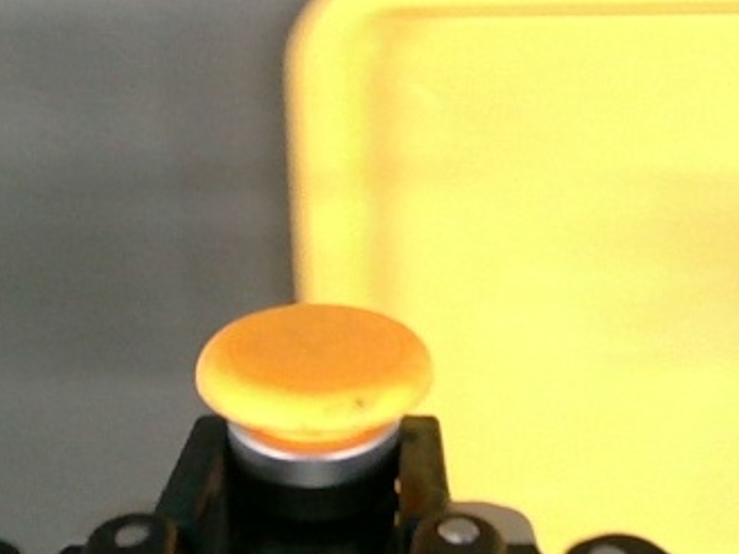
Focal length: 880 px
1. How far is the yellow-orange-capped button @ (312, 377) from where the picture was taken, in mm?
141 mm.
2. From this photo, how wide is the yellow-orange-capped button @ (312, 377), in mm?
38 mm.
